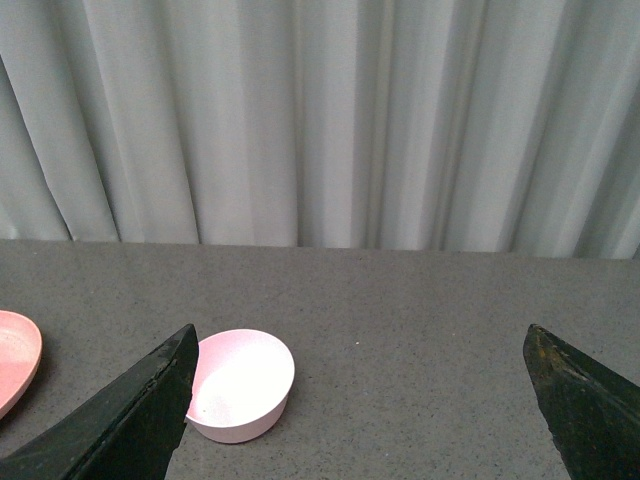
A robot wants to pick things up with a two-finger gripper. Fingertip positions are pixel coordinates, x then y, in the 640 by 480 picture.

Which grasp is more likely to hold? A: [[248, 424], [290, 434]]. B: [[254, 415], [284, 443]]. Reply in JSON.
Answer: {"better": "B", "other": "off_balance"}

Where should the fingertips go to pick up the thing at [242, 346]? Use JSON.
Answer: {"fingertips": [[269, 382], [303, 375]]}

